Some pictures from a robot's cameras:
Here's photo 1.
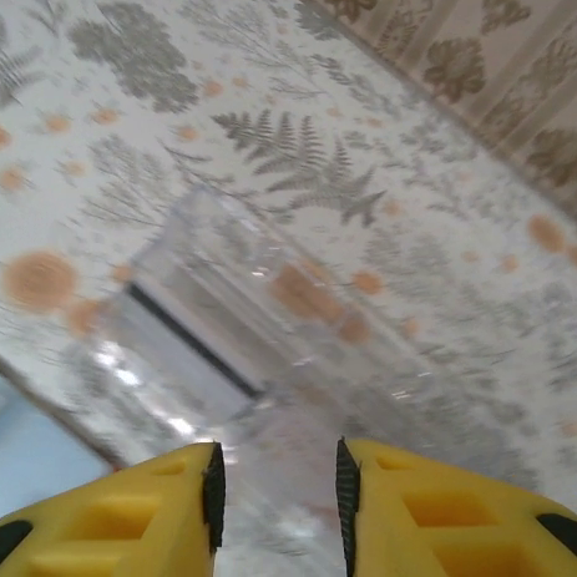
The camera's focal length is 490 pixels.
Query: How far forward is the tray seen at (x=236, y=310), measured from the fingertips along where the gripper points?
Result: Approx. 15.4 centimeters
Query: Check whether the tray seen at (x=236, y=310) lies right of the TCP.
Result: No
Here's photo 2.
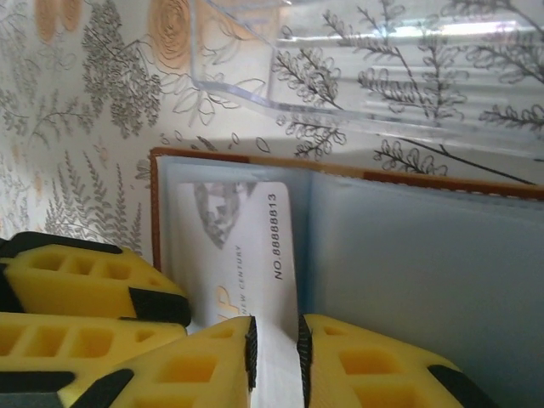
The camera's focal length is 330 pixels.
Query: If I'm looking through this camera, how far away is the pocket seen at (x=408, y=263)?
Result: Approx. 8.5 centimeters
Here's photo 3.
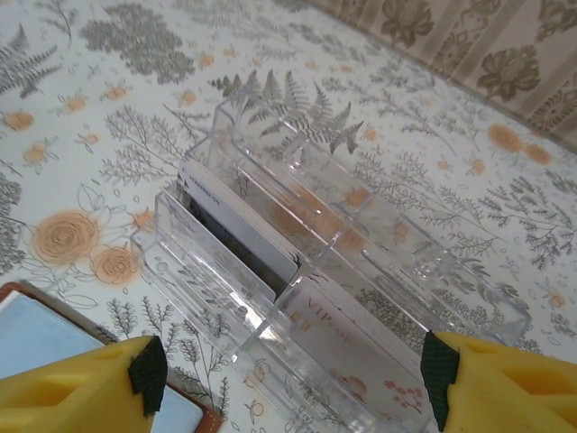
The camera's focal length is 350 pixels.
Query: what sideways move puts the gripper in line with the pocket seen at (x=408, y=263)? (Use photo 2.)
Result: 3.3 centimeters to the right
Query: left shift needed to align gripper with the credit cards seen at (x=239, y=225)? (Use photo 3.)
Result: Yes
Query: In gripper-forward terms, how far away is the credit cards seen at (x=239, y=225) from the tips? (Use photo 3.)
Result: Approx. 10.7 centimeters
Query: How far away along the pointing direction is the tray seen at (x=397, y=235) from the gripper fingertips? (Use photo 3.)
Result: Approx. 19.5 centimeters
